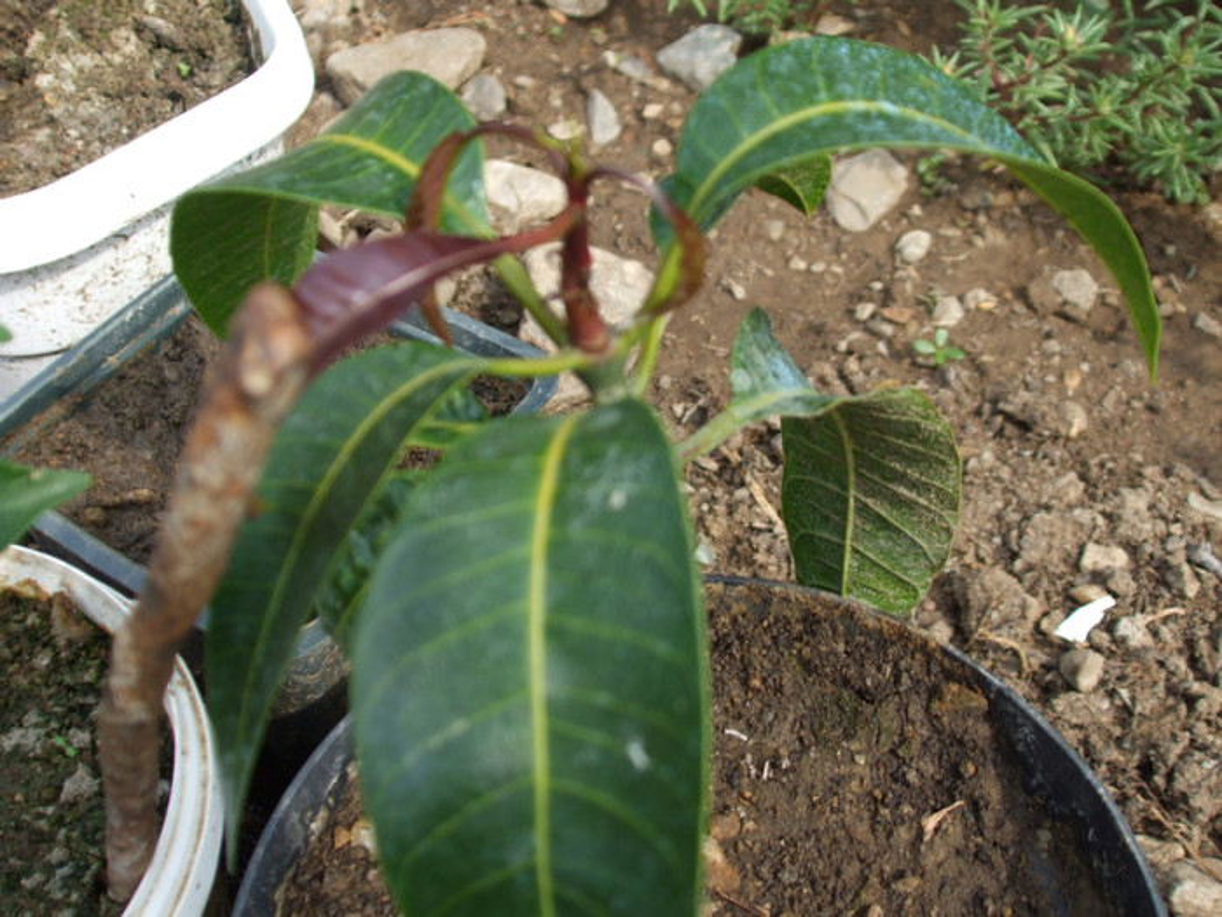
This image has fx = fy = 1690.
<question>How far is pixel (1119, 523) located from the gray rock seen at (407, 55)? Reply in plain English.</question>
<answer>They're about 46.2 centimeters apart.</answer>
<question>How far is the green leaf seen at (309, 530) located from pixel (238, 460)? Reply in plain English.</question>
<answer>They're about 6.6 centimeters apart.</answer>
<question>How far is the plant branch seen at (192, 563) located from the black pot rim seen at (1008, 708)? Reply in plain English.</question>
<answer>They're about 29.5 centimeters apart.</answer>
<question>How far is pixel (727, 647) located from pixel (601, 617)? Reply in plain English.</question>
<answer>They're about 22.5 centimeters apart.</answer>
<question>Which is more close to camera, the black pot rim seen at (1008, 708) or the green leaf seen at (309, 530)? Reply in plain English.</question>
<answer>Pretty sure it's the green leaf.</answer>
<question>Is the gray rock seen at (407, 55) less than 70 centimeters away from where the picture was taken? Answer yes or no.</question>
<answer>No</answer>
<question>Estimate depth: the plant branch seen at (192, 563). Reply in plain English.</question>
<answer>Maybe 34.2 centimeters.</answer>
